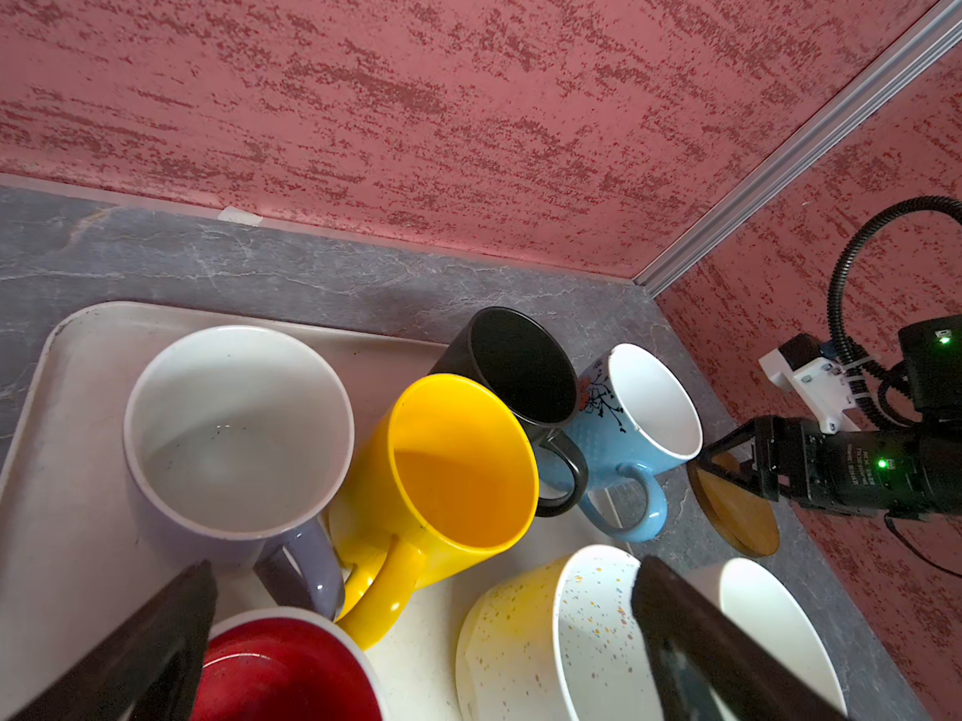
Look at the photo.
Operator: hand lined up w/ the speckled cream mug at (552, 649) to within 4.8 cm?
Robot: no
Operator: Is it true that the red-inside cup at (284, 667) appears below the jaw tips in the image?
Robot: Yes.
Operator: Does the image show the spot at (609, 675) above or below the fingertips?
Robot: The spot at (609, 675) appears below the fingertips in the image.
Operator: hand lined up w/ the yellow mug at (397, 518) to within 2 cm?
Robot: no
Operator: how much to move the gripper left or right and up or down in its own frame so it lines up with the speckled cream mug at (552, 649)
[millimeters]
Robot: Move the gripper 52 mm to the right and 89 mm down.
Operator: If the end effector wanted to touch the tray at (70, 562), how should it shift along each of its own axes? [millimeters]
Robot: The hand-frame displacement from the fingertips to the tray at (70, 562) is 155 mm to the left, 78 mm down and 67 mm forward.
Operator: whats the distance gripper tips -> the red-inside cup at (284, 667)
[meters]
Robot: Roughly 0.141 m.
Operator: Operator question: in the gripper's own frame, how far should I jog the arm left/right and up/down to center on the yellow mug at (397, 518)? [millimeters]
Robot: To line the gripper up with the yellow mug at (397, 518) in its own frame, it should move 9 mm to the left and 51 mm down.
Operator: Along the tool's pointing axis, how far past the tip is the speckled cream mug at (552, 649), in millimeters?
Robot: Looks like 37 mm.
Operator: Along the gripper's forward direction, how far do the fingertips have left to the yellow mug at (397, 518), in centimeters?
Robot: 6.4 cm or so.
